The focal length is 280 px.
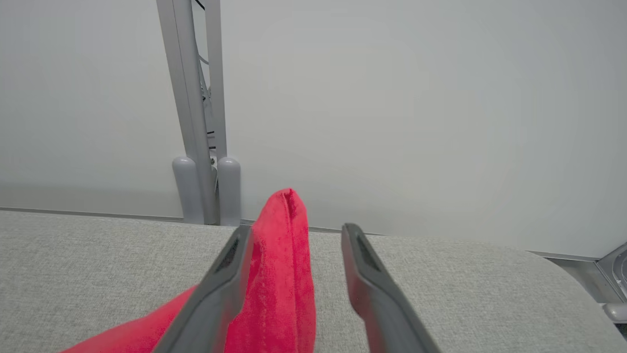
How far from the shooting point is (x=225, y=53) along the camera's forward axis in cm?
35.1

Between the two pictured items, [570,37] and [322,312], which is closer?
[322,312]

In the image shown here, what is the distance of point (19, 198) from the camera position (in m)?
0.489

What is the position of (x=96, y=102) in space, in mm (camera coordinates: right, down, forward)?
(-306, -105, 374)

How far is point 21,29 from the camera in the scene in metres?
0.301

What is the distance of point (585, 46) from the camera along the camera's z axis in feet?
1.194

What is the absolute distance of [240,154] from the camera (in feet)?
1.526

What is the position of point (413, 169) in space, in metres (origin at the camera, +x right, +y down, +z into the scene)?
(0.171, -0.012, 0.499)

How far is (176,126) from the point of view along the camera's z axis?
0.414m

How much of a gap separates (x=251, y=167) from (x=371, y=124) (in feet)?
0.696

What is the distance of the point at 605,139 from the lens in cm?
46.3

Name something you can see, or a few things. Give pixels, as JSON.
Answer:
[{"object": "jersey", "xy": [276, 299]}]

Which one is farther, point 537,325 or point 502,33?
point 502,33

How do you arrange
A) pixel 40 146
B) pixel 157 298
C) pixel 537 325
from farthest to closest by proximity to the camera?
pixel 40 146 > pixel 537 325 > pixel 157 298

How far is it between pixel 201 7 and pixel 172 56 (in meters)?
0.072

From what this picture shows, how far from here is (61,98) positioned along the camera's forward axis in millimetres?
364

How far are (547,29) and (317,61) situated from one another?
0.274 metres

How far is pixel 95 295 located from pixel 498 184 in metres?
0.600
